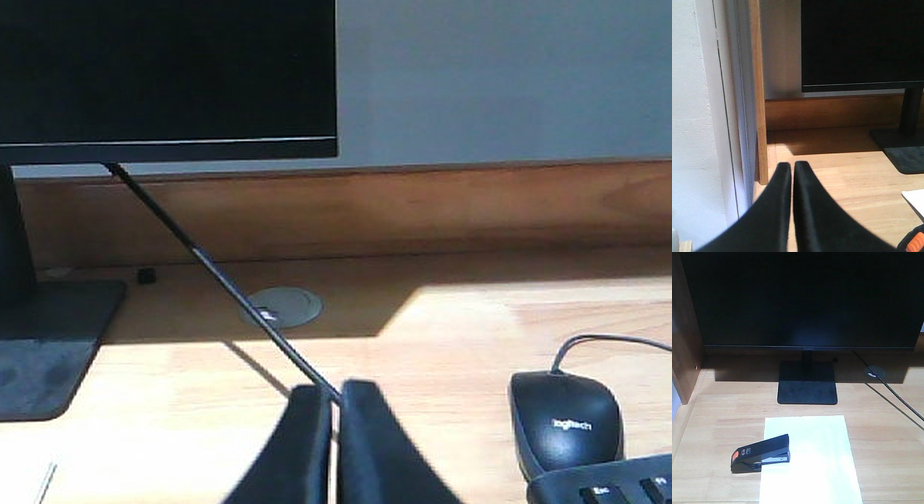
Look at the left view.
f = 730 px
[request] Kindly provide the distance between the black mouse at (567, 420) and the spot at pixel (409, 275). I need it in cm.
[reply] 24.8 centimetres or so.
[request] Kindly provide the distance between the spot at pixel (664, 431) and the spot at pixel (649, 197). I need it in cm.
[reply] 27.5 centimetres or so.
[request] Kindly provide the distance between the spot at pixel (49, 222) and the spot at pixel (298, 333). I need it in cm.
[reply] 25.7 centimetres or so.
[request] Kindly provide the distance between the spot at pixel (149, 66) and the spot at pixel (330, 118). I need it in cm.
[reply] 10.9 centimetres or so.
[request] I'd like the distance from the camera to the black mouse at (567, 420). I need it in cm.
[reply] The depth is 39.9 centimetres.
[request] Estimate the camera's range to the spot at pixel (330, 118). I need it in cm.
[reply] I'd say 43.2 centimetres.
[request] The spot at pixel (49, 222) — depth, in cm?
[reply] Looks like 64.2 centimetres.
